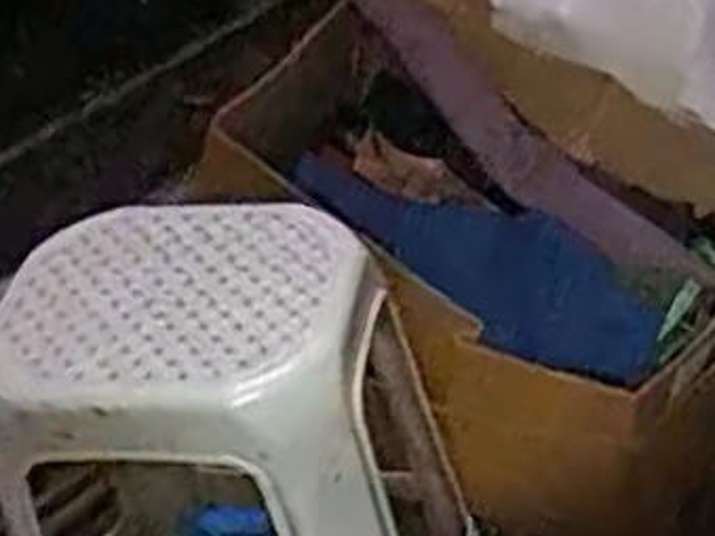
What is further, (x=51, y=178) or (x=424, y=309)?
(x=51, y=178)

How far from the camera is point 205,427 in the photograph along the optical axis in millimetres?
1020

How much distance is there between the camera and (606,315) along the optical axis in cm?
163.9

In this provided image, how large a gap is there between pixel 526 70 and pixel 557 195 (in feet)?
0.574

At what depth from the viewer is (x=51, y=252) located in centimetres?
118.2

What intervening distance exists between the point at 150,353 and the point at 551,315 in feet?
2.422

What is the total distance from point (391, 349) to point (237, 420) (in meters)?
0.305

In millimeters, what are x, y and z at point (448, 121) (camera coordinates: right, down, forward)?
(125, -202, 1740)

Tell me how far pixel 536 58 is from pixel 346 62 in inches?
10.35

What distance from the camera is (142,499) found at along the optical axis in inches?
60.46

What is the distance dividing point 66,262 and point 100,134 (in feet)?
2.013

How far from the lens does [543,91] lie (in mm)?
1696

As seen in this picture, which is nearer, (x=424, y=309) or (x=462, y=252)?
(x=424, y=309)

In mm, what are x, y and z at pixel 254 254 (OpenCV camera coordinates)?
(-92, -13, 1142)

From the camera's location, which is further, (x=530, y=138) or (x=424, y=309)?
(x=530, y=138)

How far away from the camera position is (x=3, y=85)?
5.829ft

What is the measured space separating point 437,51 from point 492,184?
0.656 feet

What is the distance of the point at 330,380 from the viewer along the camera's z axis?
3.427 feet

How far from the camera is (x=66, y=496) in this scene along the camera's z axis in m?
1.552

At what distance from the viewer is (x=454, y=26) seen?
1.721 metres

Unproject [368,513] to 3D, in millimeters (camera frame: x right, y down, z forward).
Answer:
(10, 211, 1101)
